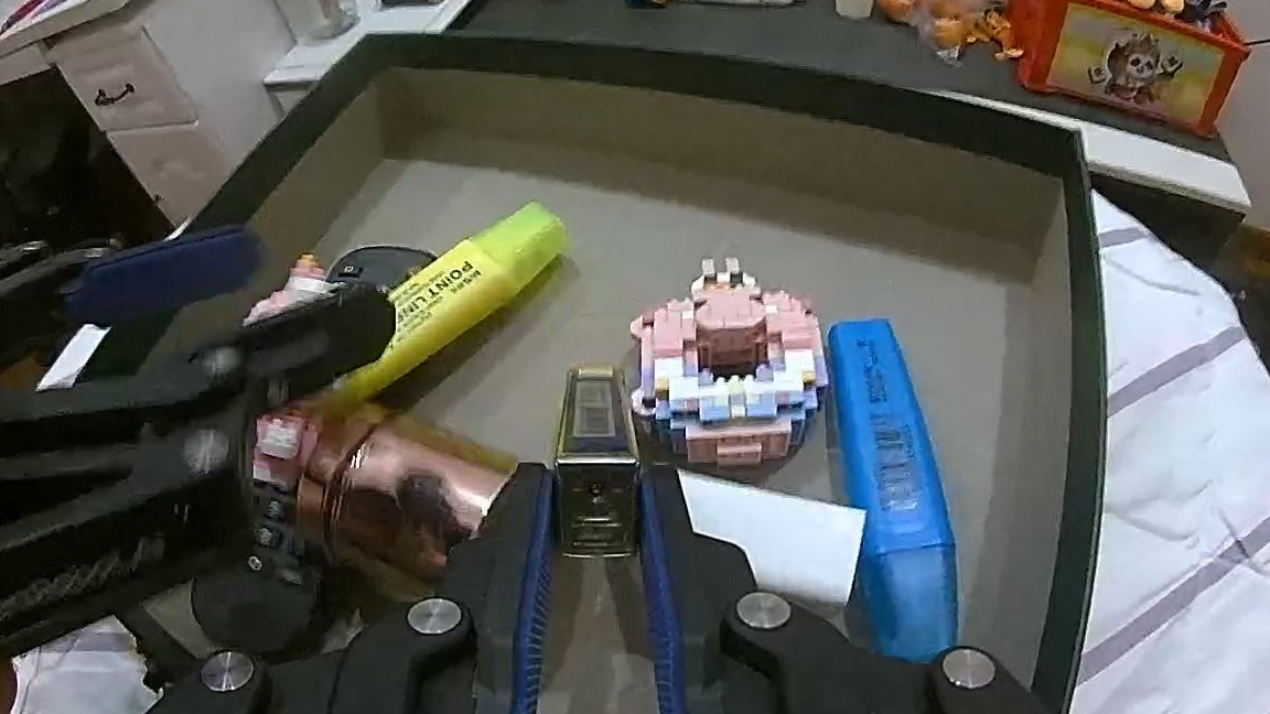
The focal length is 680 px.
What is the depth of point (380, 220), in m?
0.273
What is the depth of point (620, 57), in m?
0.229
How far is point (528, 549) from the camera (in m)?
0.092
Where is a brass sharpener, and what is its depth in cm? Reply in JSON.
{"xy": [594, 476], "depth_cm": 11.1}
